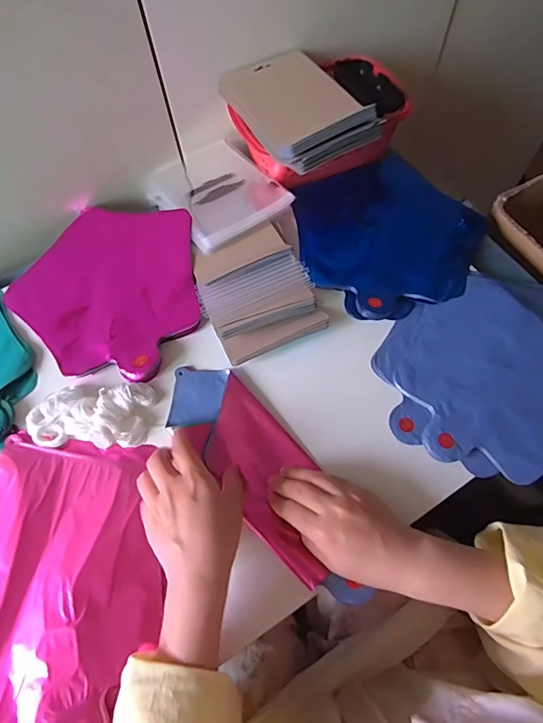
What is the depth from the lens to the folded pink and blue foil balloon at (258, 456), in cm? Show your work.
Opposite edges: (178, 368), (372, 598)
True size parallel to the image plane ≈ 29.5 cm
Size in the image = √((372 − 178)² + (598 − 368)²) = 301 px
Focal length ≈ 430 px
Distance from the camera = focal length × true size ÷ size in the image = 430 × 29.5 ÷ 301 = 42.1 cm
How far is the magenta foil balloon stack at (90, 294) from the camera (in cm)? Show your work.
Opposite edges: (3, 299), (199, 300)
True size parallel to the image plane ≈ 23.0 cm
Size in the image = √((199 − 3)² + (300 − 299)²) = 196 px
Distance from the camera = focal length × true size ÷ size in the image = 430 × 23.0 ÷ 196 = 50.5 cm
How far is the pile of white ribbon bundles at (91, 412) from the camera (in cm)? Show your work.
Opposite edges: (25, 420), (151, 414)
True size parallel to the image plane ≈ 12.8 cm
Size in the image = √((151 − 25)² + (420 − 414)²) = 126 px
Distance from the camera = focal length × true size ÷ size in the image = 430 × 12.8 ÷ 126 = 43.7 cm
